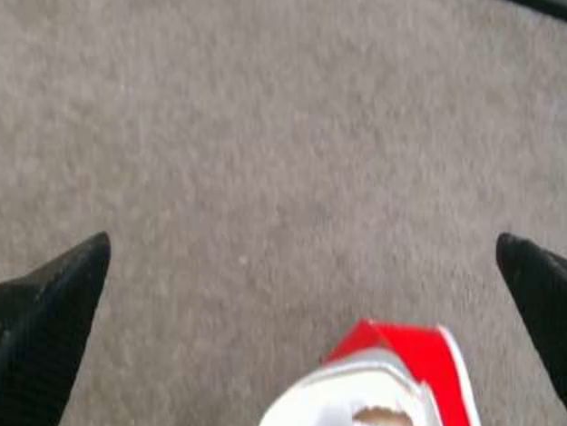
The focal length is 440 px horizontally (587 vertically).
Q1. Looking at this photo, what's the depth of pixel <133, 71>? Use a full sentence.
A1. In camera coordinates, pixel <133, 71> has a depth of 30.2 cm.

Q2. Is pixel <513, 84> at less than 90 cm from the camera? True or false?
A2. True.

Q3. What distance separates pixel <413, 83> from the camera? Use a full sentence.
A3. Pixel <413, 83> sits 38.0 cm from the camera.

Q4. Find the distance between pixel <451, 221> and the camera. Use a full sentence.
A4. The distance from the camera to pixel <451, 221> is 30.6 cm.

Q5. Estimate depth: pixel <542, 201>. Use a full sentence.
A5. The range from the camera to pixel <542, 201> is 34.5 cm.

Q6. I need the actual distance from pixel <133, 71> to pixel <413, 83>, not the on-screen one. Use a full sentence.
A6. Between pixel <133, 71> and pixel <413, 83>, the distance is 22.5 cm.

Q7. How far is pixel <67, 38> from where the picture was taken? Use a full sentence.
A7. From the viewpoint of this photo, pixel <67, 38> is 30.3 cm away.

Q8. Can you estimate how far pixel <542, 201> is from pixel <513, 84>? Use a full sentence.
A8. The real-world distance between pixel <513, 84> and pixel <542, 201> is approximately 11.3 cm.

